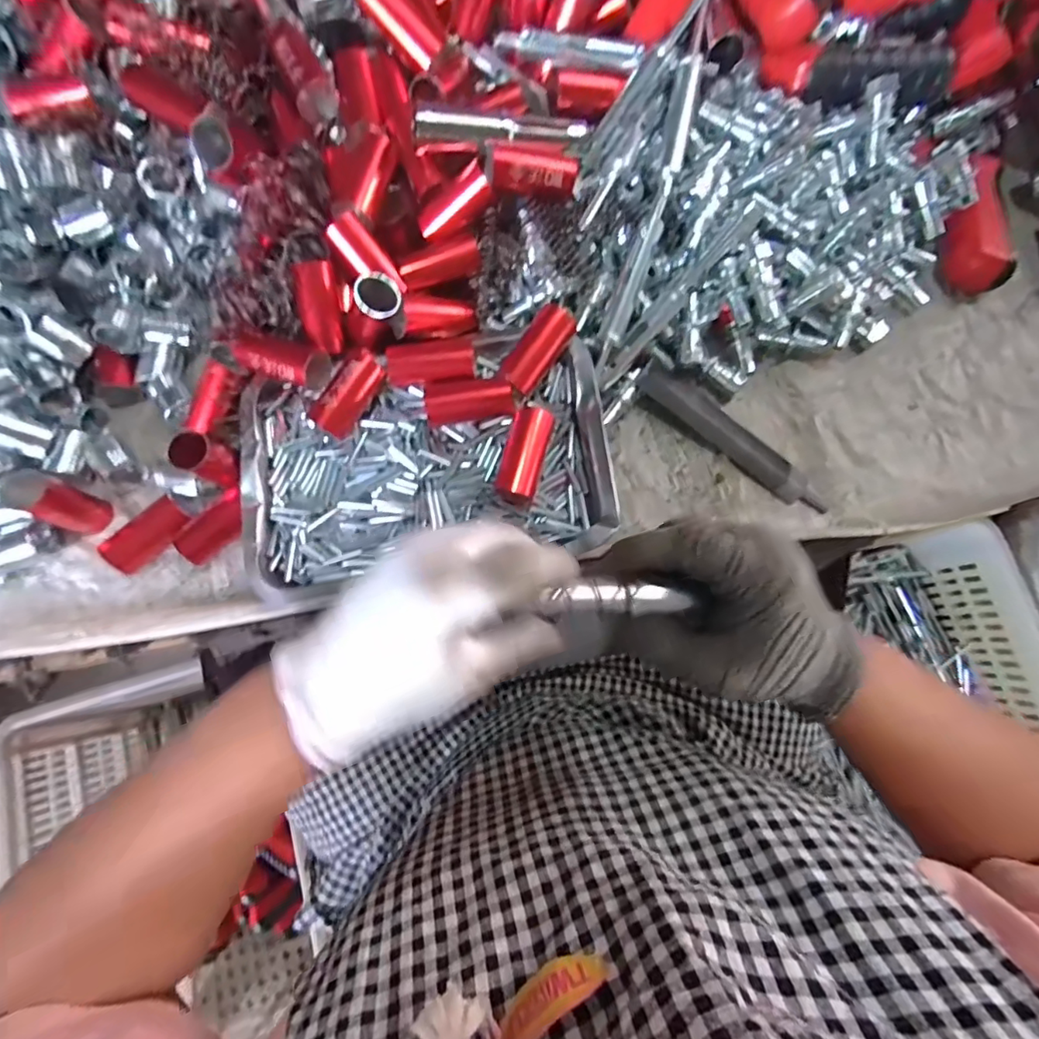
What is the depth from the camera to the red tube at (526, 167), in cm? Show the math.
Edges: (487, 167), (578, 172)
Real span across the view ≈ 6.3 cm
Span in pixels = √((578 - 487)² + (172 - 167)²) = 91 px
Focal length ≈ 530 px
Depth = focal length · real span / span in pixels = 530 · 6.3 / 91 = 36.7 cm
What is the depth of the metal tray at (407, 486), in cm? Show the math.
Edges: (242, 503), (610, 450)
Real span across the view ≈ 27.0 cm
Span in pixels = √((610 - 242)² + (503 - 450)²) = 372 px
Depth = focal length · real span / span in pixels = 530 · 27.0 / 372 = 38.5 cm
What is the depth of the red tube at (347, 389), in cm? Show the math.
Edges: (377, 355), (323, 431)
Real span across the view ≈ 6.5 cm
Span in pixels = √((377 - 323)² + (431 - 355)²) = 93 px
Depth = focal length · real span / span in pixels = 530 · 6.5 / 93 = 37.0 cm
